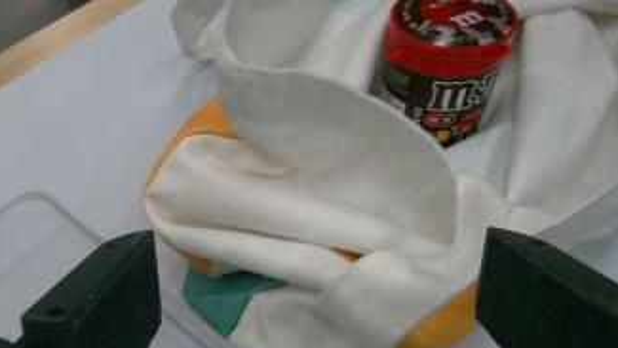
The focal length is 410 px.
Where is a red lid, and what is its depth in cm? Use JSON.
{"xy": [451, 35], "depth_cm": 20.2}
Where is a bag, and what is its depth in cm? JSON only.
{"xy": [324, 215], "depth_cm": 17.7}
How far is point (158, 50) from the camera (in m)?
0.352
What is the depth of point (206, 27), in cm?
29.0
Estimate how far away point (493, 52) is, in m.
0.201
